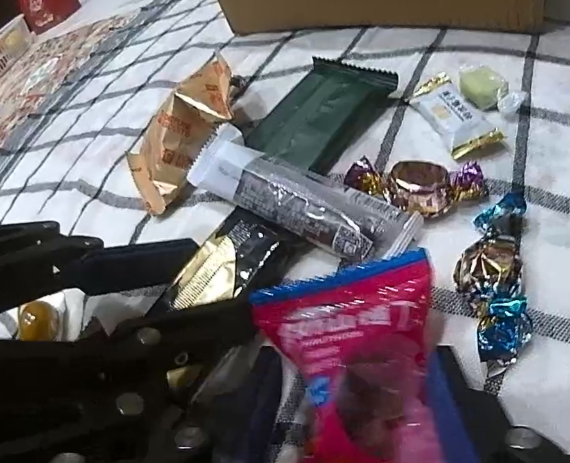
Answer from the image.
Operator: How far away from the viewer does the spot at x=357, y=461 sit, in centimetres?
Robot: Roughly 9.6 centimetres.
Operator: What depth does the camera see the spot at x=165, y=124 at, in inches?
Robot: Roughly 8.2 inches.
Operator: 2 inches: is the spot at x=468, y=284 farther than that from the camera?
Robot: Yes.
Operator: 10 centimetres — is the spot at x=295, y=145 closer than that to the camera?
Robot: No.
